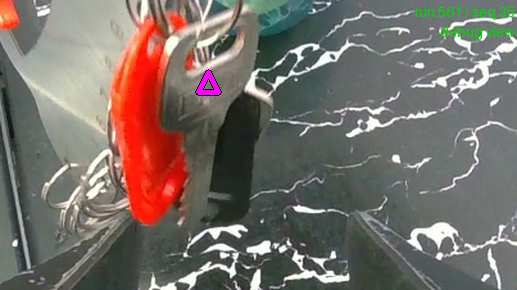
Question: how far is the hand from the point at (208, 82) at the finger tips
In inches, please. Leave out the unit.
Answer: 2.7

